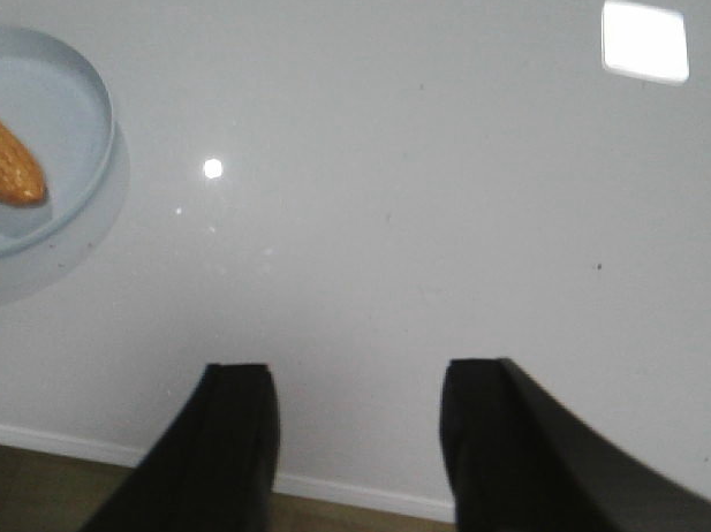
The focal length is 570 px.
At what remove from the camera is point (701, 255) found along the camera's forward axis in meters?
0.413

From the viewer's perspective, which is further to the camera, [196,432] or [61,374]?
[61,374]

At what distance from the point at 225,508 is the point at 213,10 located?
1.525 feet

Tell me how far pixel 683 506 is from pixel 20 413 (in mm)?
350

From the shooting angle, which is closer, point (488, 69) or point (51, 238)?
point (51, 238)

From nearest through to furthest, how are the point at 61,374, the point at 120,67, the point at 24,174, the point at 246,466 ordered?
the point at 246,466 → the point at 61,374 → the point at 24,174 → the point at 120,67

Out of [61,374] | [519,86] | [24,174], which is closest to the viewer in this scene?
[61,374]

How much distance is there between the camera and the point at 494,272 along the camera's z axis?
1.284 feet

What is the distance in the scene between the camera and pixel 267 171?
406 millimetres

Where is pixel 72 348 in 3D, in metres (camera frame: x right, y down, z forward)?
(-0.171, 0.050, 0.345)

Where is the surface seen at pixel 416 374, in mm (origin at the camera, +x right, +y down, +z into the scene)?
(38, 68, 358)

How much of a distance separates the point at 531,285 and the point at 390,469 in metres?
0.155

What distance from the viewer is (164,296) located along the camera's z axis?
36.2 centimetres

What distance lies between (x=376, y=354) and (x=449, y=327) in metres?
0.052

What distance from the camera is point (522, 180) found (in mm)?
424

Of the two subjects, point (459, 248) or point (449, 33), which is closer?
point (459, 248)

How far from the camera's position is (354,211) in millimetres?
400

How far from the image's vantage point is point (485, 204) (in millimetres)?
412

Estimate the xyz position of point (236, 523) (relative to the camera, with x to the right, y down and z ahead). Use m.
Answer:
(-0.015, 0.032, 0.073)

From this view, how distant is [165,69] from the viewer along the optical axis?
43.3 centimetres

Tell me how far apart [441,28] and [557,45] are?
9.9 centimetres

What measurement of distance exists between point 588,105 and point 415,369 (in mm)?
265

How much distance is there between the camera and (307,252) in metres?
0.384
